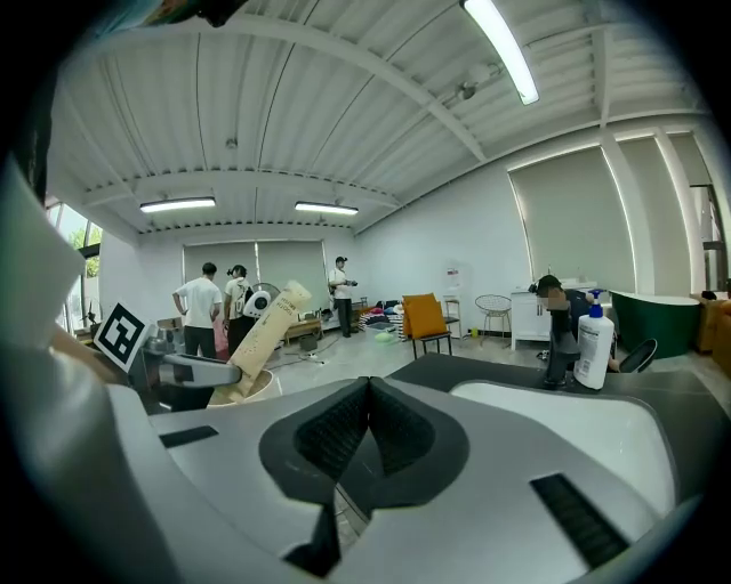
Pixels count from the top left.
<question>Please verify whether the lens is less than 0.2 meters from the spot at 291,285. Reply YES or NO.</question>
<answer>NO</answer>
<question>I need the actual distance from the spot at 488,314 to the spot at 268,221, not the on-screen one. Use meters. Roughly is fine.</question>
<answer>around 4.86 meters</answer>
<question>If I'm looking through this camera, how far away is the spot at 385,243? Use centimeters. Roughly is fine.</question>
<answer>around 425 centimeters</answer>
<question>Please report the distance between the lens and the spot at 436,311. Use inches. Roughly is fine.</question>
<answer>around 76 inches</answer>
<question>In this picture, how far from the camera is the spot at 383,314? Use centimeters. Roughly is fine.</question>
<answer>around 395 centimeters</answer>
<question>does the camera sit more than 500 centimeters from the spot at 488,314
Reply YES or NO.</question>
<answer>NO</answer>
